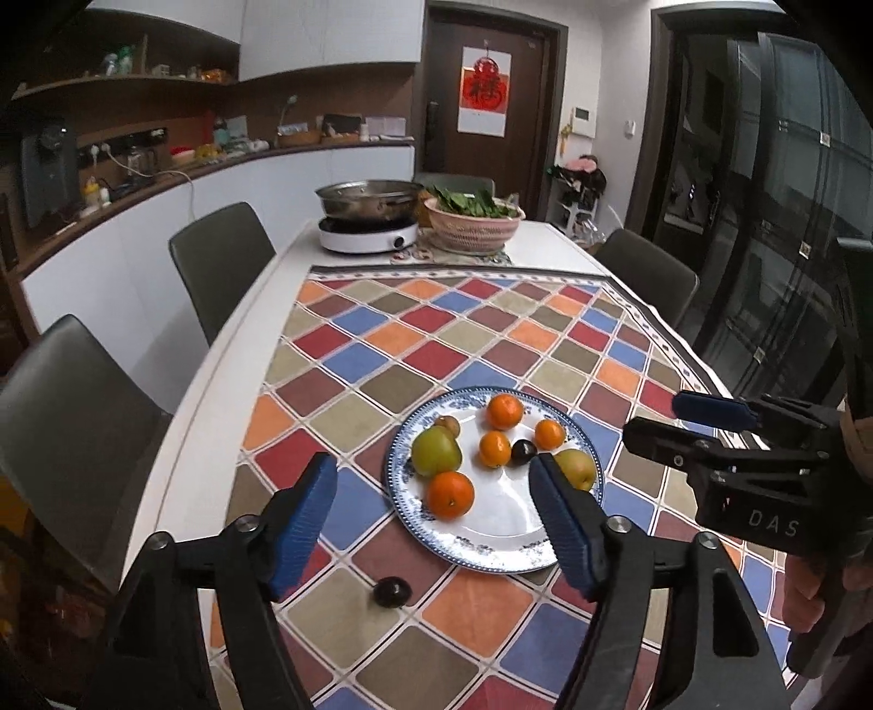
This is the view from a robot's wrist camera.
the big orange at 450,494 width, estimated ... 4.1 cm.
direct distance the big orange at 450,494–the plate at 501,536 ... 6.3 cm.
